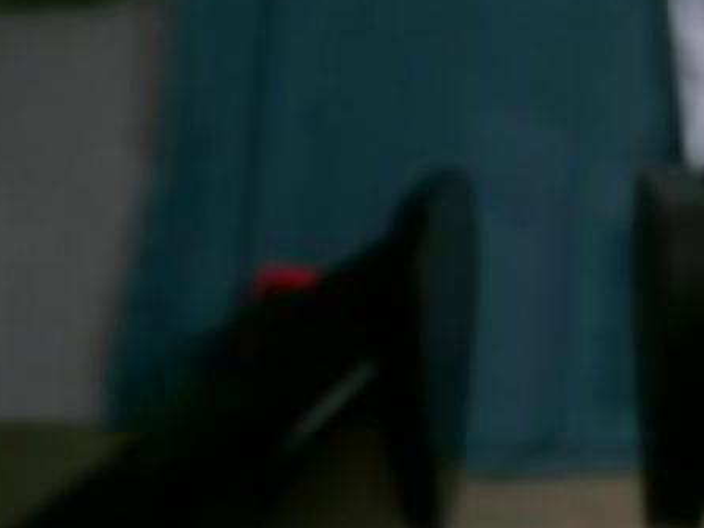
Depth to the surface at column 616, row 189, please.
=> 9.1 in
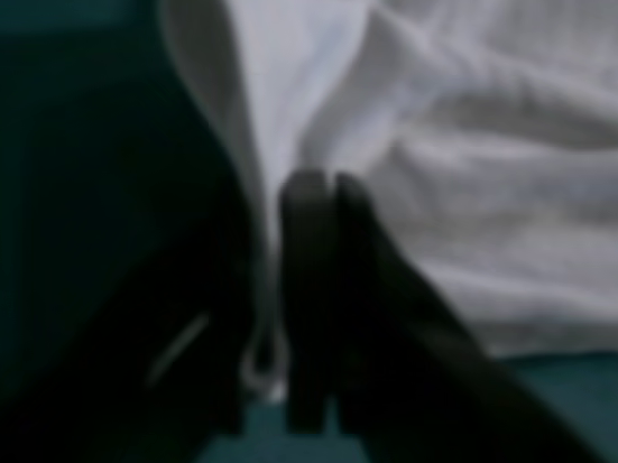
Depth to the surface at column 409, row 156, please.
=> 5.1 in
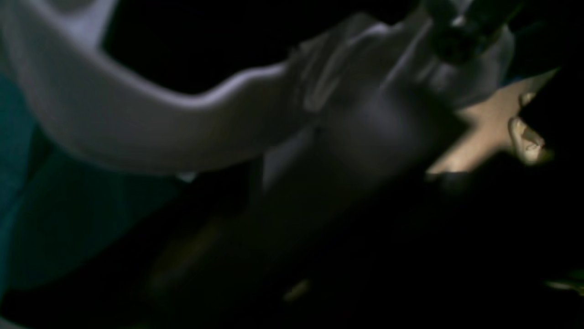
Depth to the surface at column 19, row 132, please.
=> 5.5 in
